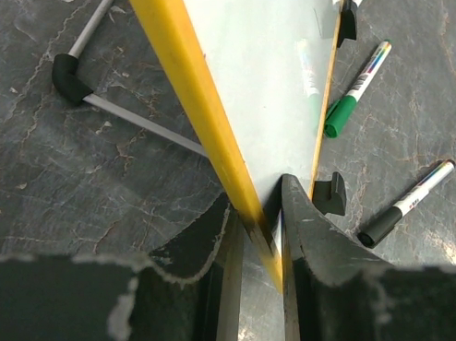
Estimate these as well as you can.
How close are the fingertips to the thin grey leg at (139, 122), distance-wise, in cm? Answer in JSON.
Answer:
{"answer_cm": 8.8}
